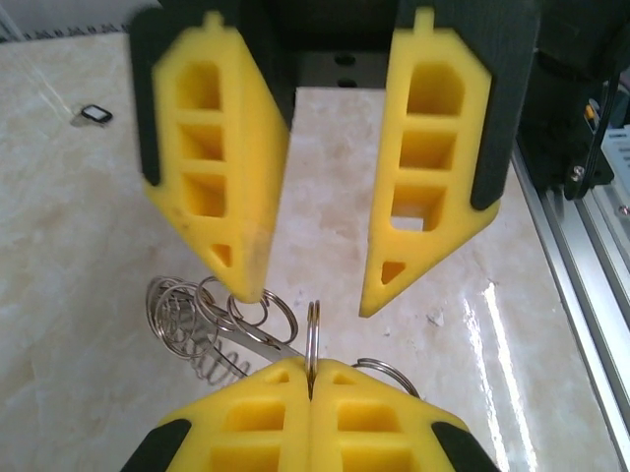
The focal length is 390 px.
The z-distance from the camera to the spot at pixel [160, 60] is 8.3 centimetres.
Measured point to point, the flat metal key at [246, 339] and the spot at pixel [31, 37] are 68.6 centimetres apart.
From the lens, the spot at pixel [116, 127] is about 47.1 centimetres away.
